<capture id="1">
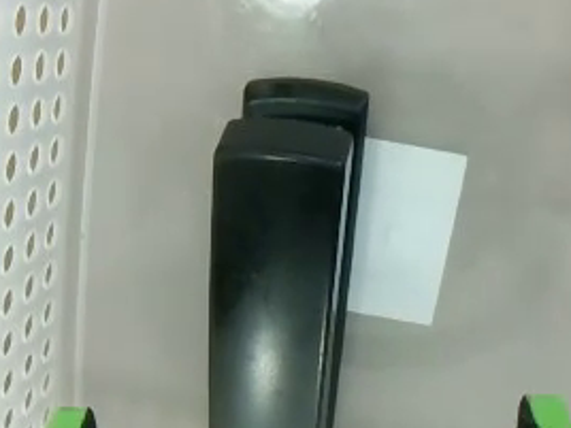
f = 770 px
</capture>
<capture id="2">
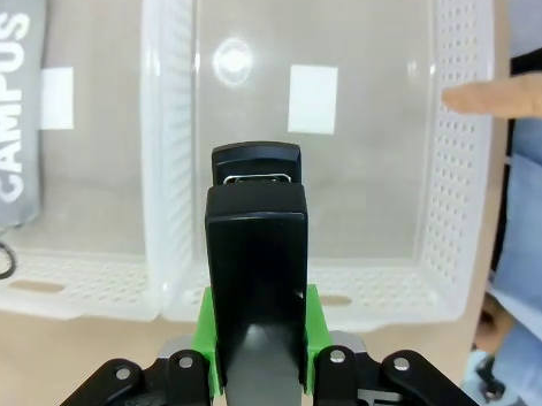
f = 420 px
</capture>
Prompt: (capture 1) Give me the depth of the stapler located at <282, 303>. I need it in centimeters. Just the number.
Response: 17.1

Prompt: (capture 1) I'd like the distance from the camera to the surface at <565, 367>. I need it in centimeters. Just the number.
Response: 21.5

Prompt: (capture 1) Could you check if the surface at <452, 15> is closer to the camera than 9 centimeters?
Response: No

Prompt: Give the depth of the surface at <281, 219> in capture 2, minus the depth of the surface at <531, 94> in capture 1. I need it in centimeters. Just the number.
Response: -9.4

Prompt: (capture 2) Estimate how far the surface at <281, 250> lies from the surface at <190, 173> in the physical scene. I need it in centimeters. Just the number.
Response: 22.0

